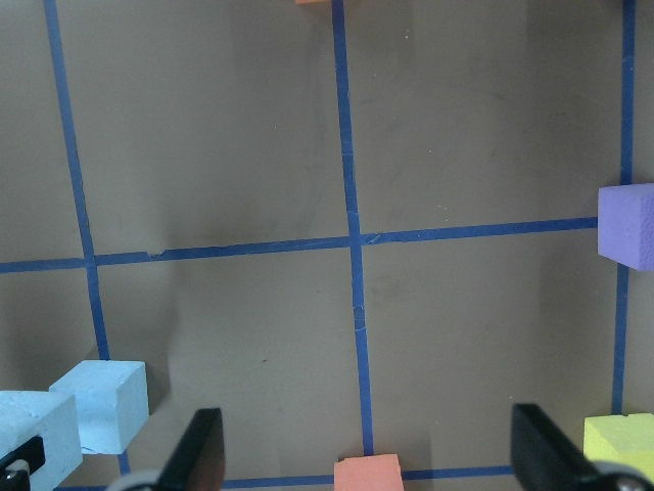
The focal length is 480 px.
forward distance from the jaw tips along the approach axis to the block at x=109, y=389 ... 228 millimeters
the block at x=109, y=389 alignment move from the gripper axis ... left: 196 millimeters / down: 88 millimeters
